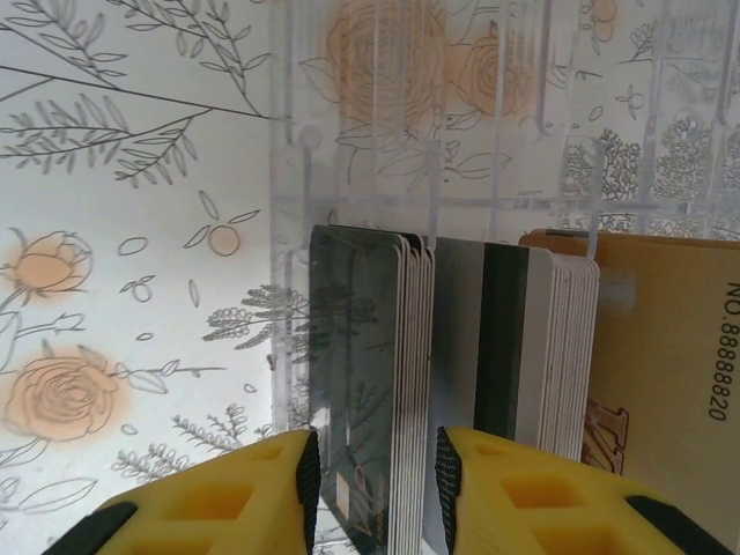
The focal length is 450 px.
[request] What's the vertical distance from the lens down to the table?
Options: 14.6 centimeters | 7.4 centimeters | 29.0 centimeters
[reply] 14.6 centimeters
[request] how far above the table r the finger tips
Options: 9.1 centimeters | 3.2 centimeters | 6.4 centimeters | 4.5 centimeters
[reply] 6.4 centimeters
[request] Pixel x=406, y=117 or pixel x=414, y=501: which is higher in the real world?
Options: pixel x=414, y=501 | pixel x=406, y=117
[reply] pixel x=414, y=501
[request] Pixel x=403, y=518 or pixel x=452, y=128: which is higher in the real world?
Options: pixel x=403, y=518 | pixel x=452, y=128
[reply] pixel x=403, y=518
